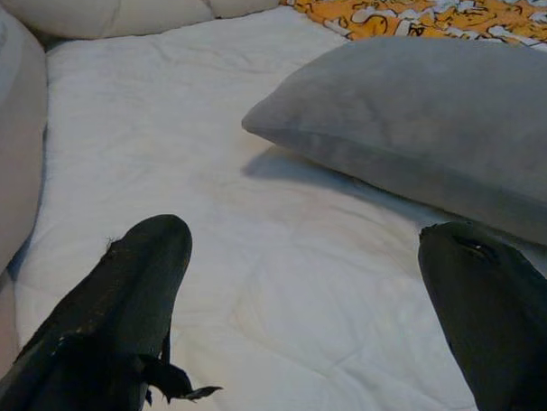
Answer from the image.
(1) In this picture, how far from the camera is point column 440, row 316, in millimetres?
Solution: Roughly 92 millimetres.
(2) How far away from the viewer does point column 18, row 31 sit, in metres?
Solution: Roughly 0.697 metres.
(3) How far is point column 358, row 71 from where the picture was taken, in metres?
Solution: Roughly 0.379 metres.
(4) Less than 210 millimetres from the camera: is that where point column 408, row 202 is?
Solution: No.
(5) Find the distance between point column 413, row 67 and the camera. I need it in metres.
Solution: Roughly 0.366 metres.
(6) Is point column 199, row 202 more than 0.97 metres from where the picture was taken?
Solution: No.
